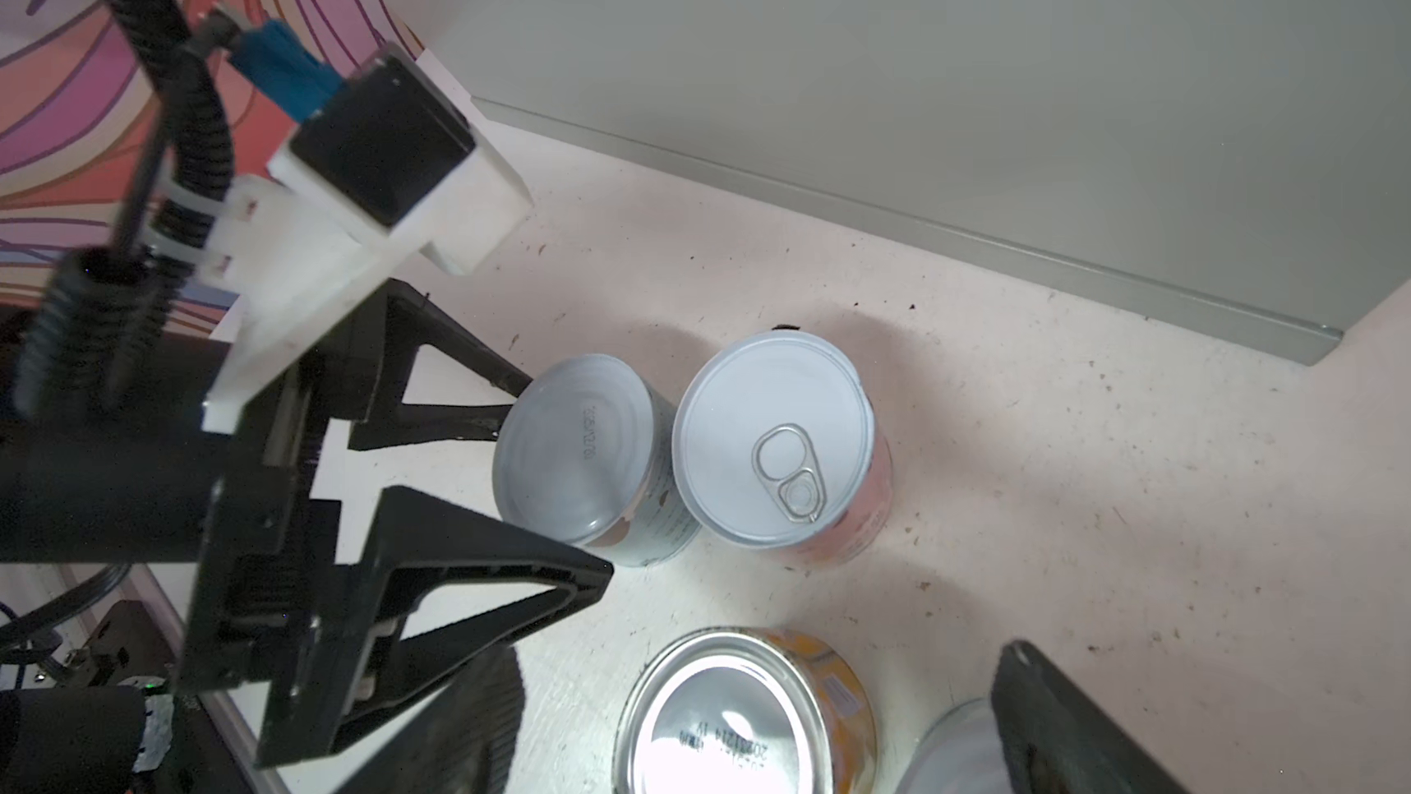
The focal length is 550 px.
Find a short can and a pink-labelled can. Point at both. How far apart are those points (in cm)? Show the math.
Short can: pixel (583, 457), depth ~ 22.0 cm
Pink-labelled can: pixel (781, 447), depth ~ 19.4 cm
Difference in the image plane ~ 7.7 cm
Depth difference = 22.0 - 19.4 = 2.6 cm
Distance = sqrt(difference in the image plane**2 + depth difference**2) = sqrt(7.7**2 + 2.6**2) = 8.1 cm
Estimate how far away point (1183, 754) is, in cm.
17.3
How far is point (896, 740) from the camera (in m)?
0.20
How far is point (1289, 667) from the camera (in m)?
0.17
